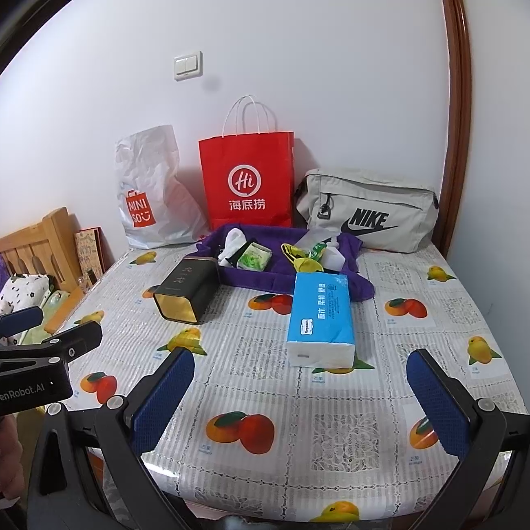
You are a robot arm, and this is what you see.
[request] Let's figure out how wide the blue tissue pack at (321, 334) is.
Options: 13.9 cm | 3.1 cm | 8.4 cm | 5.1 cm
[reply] 8.4 cm
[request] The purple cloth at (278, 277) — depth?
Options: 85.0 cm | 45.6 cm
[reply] 45.6 cm
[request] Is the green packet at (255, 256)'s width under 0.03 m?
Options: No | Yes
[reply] No
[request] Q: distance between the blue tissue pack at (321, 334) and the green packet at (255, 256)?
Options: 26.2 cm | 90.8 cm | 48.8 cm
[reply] 26.2 cm
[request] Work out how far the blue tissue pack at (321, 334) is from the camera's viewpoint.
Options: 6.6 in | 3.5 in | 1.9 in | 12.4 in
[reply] 12.4 in
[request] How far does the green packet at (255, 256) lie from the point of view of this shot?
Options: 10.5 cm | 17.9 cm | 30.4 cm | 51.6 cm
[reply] 51.6 cm
